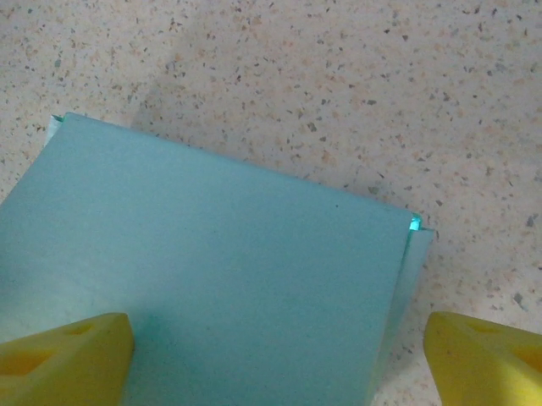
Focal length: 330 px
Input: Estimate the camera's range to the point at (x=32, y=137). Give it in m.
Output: 0.194 metres
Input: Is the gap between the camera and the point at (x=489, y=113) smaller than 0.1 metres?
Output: no
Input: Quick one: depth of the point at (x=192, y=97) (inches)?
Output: 6.7 inches
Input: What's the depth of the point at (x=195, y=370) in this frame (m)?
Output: 0.093 metres
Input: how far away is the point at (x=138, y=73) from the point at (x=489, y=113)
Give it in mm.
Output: 170 millimetres
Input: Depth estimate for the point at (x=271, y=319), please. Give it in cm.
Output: 9.7 centimetres
